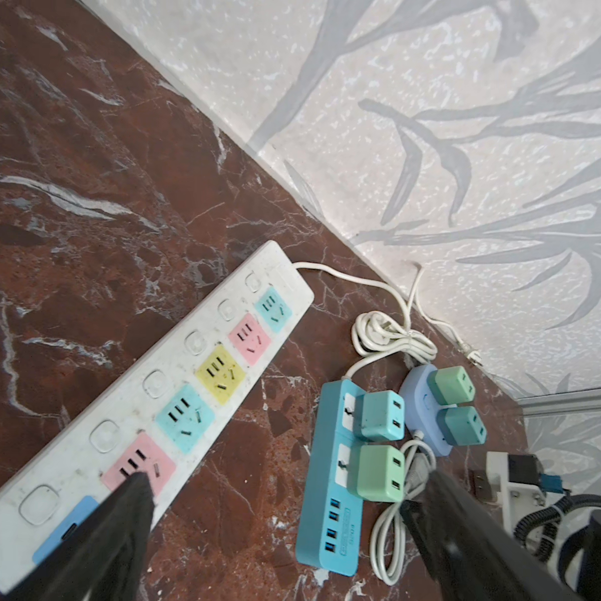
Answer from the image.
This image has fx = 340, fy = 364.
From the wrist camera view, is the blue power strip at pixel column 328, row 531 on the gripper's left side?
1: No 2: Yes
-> 1
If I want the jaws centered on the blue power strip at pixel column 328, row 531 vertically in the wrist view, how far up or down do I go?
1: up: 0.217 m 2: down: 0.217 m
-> 2
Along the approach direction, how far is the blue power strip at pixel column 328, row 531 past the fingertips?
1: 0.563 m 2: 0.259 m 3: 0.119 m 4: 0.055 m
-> 3
